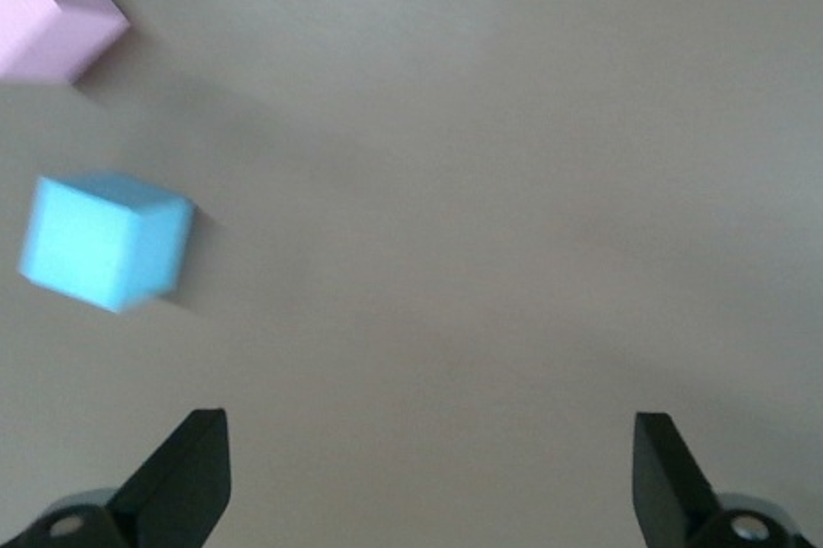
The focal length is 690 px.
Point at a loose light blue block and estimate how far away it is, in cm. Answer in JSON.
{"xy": [105, 240], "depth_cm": 38.9}
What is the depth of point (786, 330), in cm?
40.9
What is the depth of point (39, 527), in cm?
10.4
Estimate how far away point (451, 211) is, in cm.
42.4
